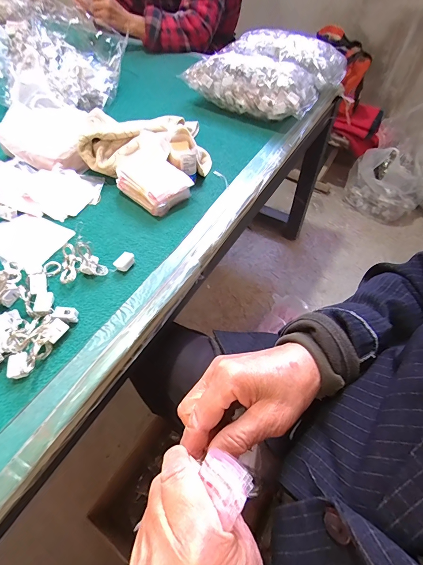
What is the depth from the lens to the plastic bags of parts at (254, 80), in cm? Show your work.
Edges: (197, 61), (338, 89)
Actual size across the view ≈ 34.9 cm
Apparent size = sqrt((338 - 197)^2 + (89 - 61)^2) = 144 px
Focal length ≈ 310 px
Distance = focal length * actual size / apparent size = 310 * 34.9 / 144 = 75.1 cm
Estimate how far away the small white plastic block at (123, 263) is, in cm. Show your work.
Edges: (116, 270), (133, 253)
Actual size across the view ≈ 3.5 cm
Apparent size = sqrt((133 - 116)^2 + (270 - 253)^2) = 24 px
Distance = focal length * actual size / apparent size = 310 * 3.5 / 24 = 45.2 cm
